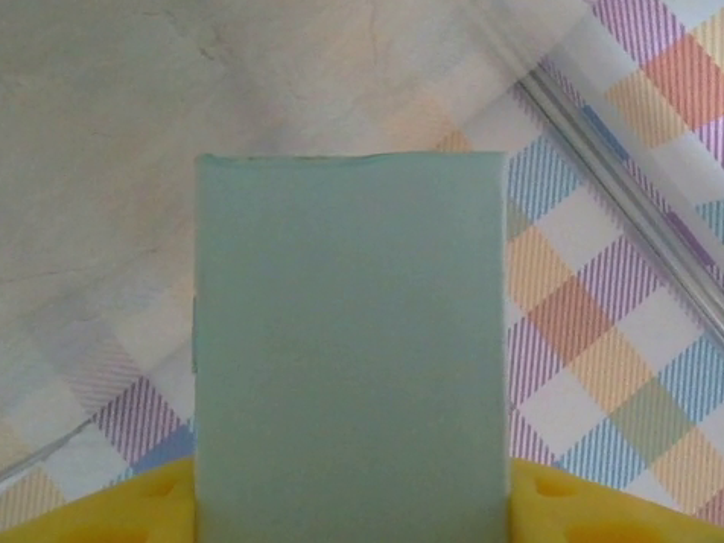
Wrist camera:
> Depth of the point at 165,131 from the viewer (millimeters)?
It's about 143 millimeters away.
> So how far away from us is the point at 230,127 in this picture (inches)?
The point at 230,127 sits about 6.8 inches away.
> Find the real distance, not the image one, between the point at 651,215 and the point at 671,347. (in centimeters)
Best guess: 18.7 centimeters.
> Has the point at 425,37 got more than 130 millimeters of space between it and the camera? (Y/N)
Y
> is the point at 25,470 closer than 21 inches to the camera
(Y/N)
N
